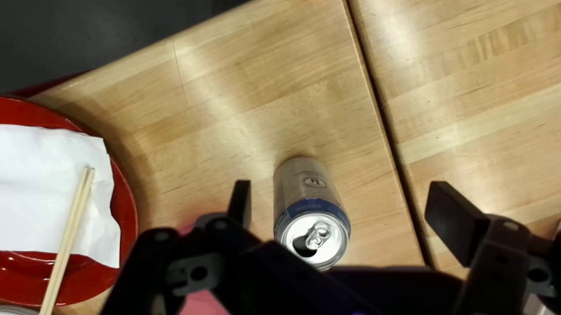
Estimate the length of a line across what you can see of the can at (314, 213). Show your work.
Physical size ≈ 6.1 cm
Edges: (274, 213), (346, 213)
Size in the image = 346 - 274 = 72 px
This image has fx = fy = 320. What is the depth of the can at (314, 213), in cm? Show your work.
Distance from the camera = focal length * physical size / size in the image = 320 * 6.1 / 72 = 27.1 cm
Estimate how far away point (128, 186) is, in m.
0.34
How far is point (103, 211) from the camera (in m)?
0.36
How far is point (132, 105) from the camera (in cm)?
33.9
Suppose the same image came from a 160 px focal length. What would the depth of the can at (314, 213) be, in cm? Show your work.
Distance from the camera = focal length * physical size / size in the image = 160 * 6.1 / 72 = 13.6 cm
